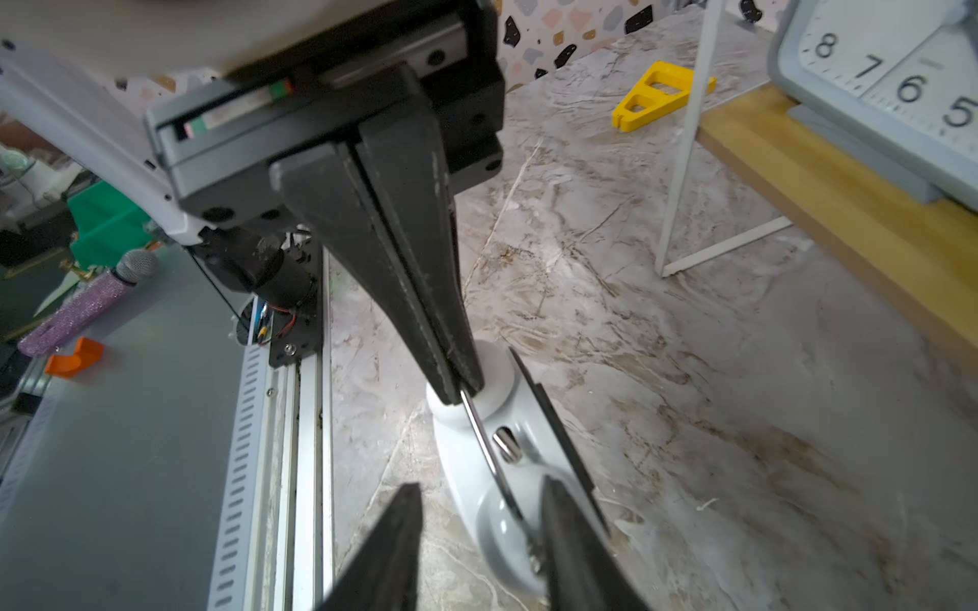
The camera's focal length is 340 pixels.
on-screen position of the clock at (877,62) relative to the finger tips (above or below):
above
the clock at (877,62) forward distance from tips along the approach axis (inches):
5.5
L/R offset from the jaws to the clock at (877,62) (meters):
0.193 right
